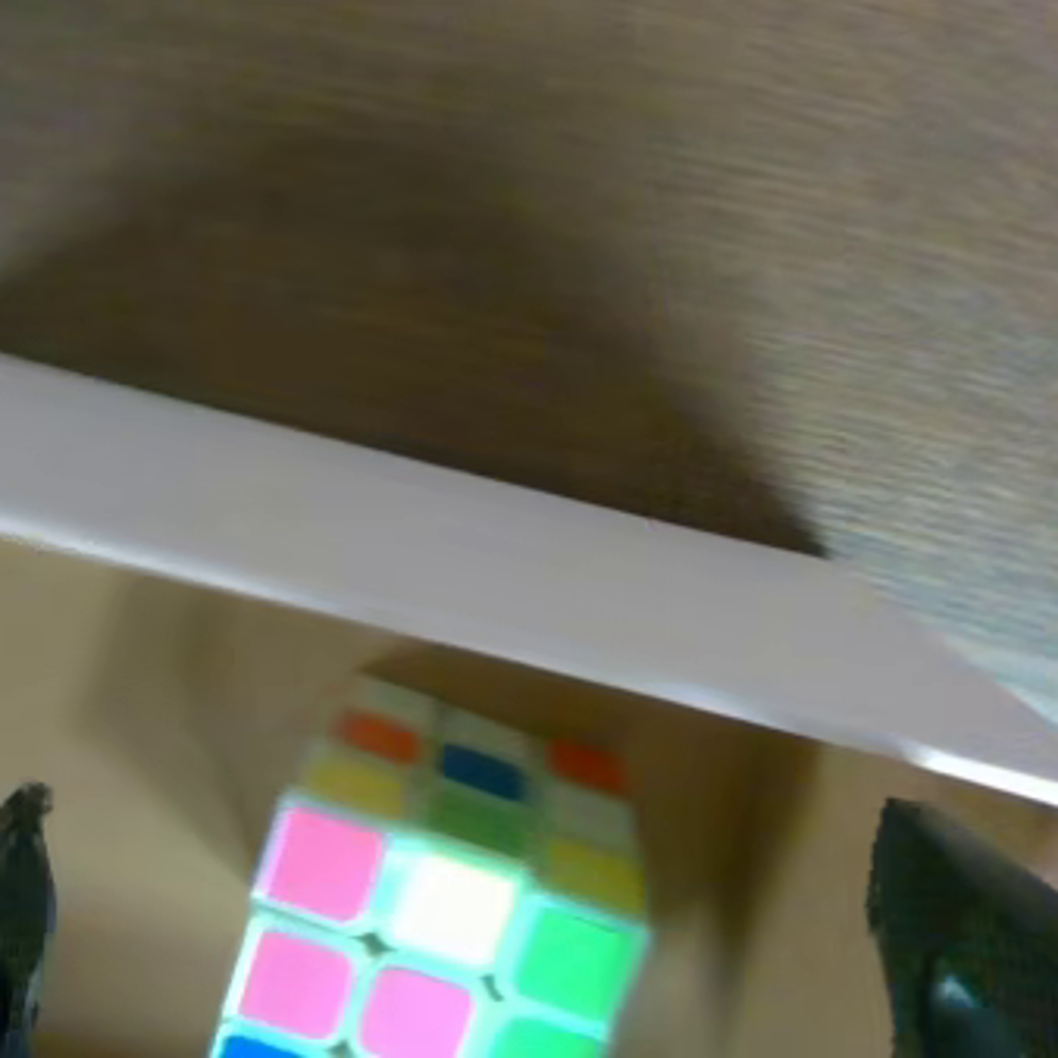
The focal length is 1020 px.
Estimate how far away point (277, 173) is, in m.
0.188
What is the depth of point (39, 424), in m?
0.137
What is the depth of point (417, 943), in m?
0.147
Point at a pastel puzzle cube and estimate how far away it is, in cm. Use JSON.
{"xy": [449, 934], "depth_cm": 14.7}
